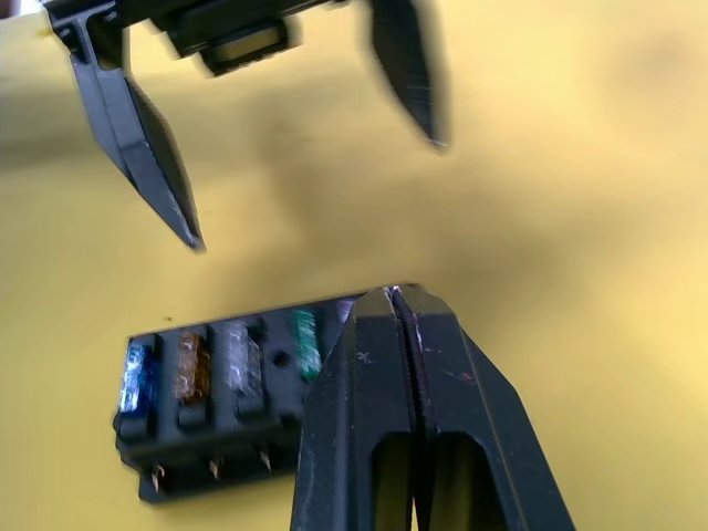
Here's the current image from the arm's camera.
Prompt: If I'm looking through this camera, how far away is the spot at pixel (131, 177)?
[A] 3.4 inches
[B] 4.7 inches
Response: B

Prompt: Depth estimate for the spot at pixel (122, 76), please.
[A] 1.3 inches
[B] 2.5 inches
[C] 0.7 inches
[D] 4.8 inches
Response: D

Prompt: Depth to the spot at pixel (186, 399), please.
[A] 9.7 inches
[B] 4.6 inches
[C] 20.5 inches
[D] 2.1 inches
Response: B

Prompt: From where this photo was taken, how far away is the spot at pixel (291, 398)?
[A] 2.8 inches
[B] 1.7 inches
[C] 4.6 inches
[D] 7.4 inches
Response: C

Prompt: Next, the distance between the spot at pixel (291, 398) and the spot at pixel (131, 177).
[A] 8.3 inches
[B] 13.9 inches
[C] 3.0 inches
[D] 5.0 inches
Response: C

